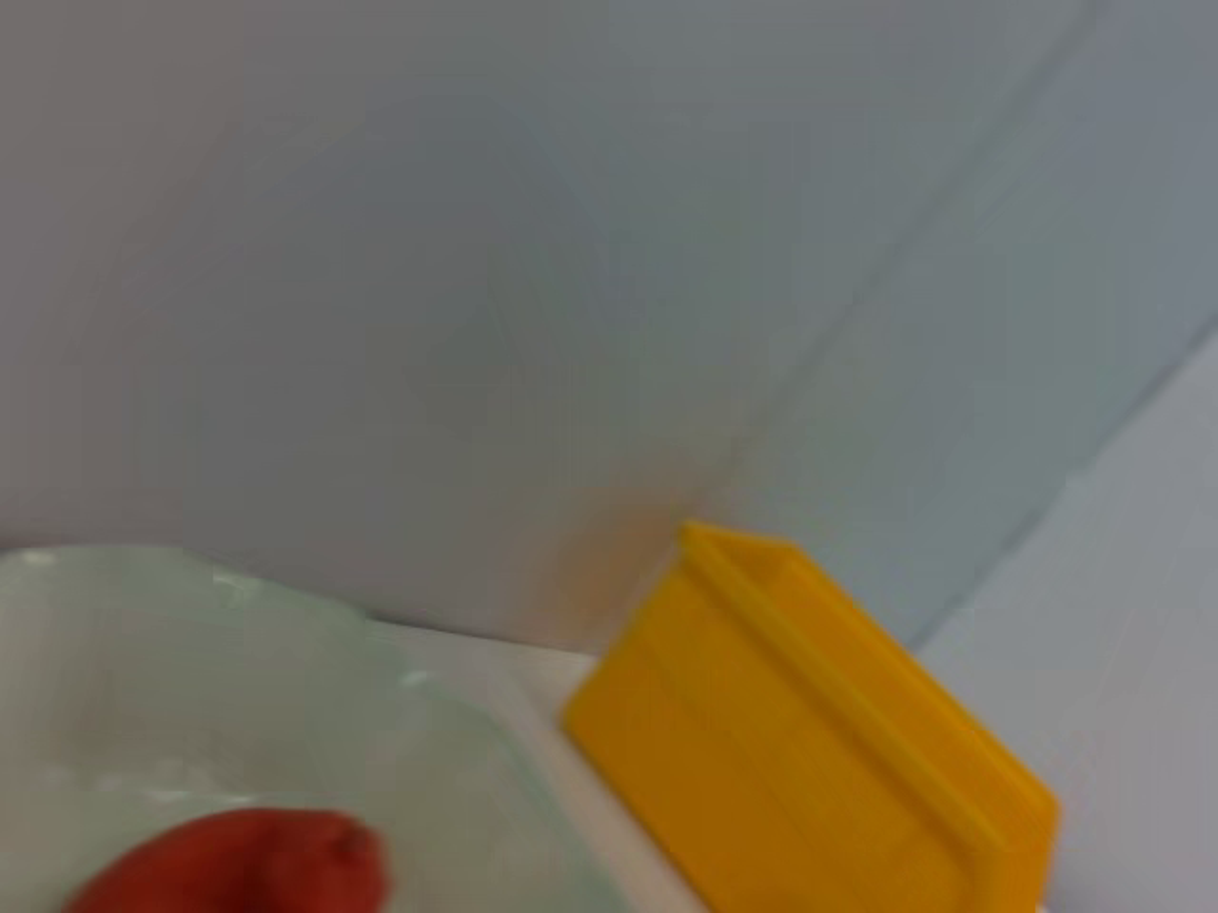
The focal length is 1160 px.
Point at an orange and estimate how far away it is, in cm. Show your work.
Pixel: (229, 868)
Endpoints: (117, 860), (385, 860)
Size in pixels = 385 − 117 = 268 px
Actual size ≈ 6.4 cm
Distance = focal length × actual size / size in pixels = 1160 × 6.4 / 268 = 27.7 cm
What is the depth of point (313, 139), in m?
0.367
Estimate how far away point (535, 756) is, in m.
0.526
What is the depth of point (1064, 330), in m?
0.741
